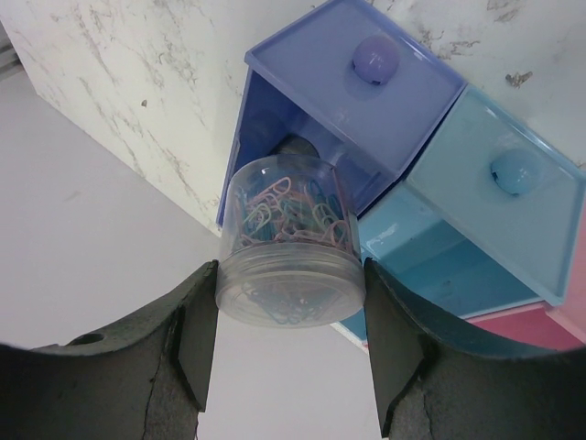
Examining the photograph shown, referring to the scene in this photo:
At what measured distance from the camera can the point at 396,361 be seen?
0.092 metres

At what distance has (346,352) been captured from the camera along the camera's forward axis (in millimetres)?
499

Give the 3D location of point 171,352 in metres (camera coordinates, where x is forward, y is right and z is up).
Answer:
(0.079, -0.028, -0.029)

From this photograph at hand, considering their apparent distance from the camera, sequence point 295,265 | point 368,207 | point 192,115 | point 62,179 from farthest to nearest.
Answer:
1. point 62,179
2. point 192,115
3. point 368,207
4. point 295,265

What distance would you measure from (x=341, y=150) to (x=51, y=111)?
48.6cm

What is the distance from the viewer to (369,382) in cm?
49.2

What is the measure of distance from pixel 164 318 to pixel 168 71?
273 mm

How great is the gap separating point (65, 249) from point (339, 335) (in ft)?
1.234

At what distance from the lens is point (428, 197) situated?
0.439 feet

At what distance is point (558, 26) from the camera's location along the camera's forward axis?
13.7cm

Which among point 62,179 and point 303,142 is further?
point 62,179

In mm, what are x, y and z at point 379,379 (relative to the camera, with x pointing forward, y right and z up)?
(113, 26, -50)

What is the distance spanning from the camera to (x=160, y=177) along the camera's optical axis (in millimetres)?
475

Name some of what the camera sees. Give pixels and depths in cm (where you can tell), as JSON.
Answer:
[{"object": "clear round tub", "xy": [288, 247]}, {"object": "darker blue tray", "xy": [312, 77], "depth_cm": 14.1}]

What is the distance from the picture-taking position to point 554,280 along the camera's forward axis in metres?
0.138

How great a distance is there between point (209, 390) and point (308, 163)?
95 millimetres

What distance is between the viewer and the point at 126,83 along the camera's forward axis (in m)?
0.353

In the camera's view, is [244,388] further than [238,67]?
Yes
